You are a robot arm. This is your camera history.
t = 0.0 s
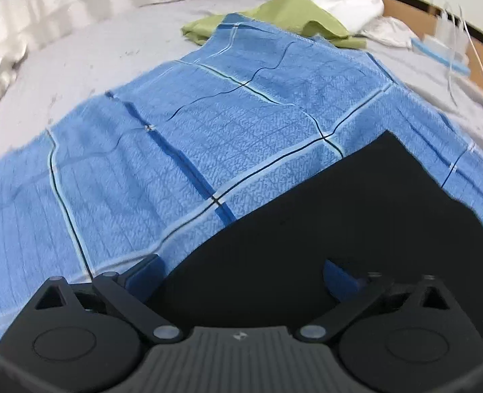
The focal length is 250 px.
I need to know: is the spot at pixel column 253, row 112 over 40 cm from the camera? nope
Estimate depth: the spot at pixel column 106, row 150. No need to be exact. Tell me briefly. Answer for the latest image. Roughly 19 cm from the viewpoint.
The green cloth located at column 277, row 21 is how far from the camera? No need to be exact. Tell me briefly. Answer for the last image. 30 cm, roughly.
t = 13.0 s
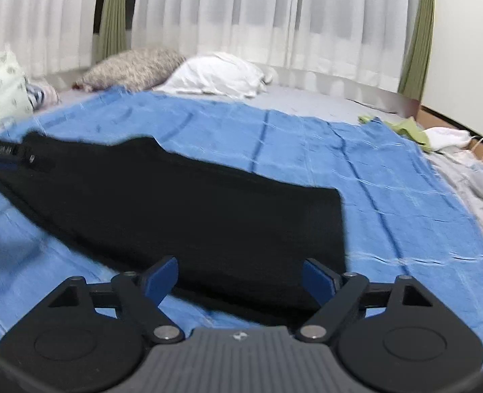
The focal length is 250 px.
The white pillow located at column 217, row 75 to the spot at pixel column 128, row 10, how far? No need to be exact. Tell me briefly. Approximately 119 cm.
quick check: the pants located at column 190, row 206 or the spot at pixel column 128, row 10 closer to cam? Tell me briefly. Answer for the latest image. The pants located at column 190, row 206 is in front.
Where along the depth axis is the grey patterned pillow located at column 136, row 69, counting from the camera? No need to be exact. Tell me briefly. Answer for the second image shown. Estimated at 107 cm.
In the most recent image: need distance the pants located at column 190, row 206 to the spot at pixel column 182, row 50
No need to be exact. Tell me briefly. About 166 cm, straight-line.
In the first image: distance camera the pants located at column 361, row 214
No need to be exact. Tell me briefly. Depth: 15 cm.
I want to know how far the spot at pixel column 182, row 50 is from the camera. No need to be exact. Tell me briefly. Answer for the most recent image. I'd estimate 153 cm.
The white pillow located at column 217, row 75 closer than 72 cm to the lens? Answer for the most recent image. nope
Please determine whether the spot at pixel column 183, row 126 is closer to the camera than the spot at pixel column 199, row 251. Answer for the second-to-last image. nope
